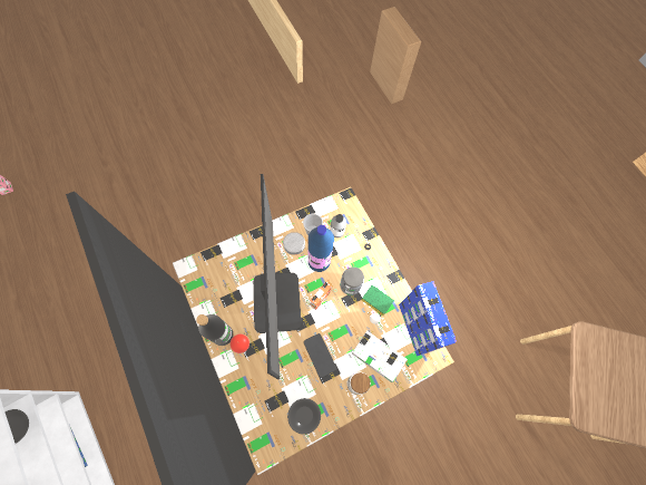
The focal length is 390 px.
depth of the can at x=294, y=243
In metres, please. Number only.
1.51

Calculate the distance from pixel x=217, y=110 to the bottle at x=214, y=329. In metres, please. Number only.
1.74

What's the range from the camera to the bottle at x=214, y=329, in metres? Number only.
1.20

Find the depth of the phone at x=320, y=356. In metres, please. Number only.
1.38

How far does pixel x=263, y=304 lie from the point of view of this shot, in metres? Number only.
1.44

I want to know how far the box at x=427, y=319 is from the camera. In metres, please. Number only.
1.21

